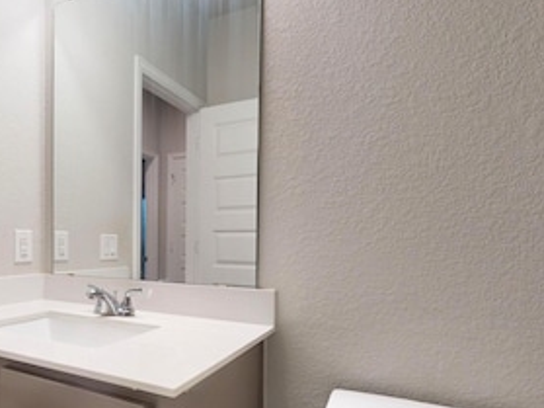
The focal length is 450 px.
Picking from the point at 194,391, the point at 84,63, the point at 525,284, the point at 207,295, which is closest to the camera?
the point at 194,391

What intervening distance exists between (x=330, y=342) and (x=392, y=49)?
76 centimetres

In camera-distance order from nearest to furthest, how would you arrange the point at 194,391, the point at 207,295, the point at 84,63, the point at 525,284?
1. the point at 194,391
2. the point at 525,284
3. the point at 207,295
4. the point at 84,63

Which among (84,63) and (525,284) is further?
(84,63)

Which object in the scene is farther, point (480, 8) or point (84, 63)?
point (84, 63)

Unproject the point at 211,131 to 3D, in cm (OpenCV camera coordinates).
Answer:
(-20, -21, 139)

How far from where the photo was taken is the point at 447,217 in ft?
3.88

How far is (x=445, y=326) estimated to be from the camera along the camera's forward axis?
117 cm

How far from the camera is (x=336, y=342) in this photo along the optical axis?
1.24m

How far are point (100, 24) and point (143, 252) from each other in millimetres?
845

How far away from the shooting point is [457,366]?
1155 mm

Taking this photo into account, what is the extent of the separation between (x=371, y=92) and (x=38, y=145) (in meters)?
1.17

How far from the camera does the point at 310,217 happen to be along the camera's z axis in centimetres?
128

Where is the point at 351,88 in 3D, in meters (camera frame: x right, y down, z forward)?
(0.18, -0.29, 1.28)

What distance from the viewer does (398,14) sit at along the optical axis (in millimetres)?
1257

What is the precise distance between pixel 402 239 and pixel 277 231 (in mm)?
318

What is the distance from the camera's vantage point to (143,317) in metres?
1.35

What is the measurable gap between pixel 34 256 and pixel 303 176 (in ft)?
3.38

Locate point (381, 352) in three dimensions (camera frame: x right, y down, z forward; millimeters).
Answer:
(259, 381, 1201)

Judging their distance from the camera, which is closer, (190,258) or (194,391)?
(194,391)

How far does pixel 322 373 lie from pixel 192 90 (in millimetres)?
917

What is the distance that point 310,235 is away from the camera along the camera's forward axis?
4.19 feet

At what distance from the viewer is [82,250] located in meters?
1.56
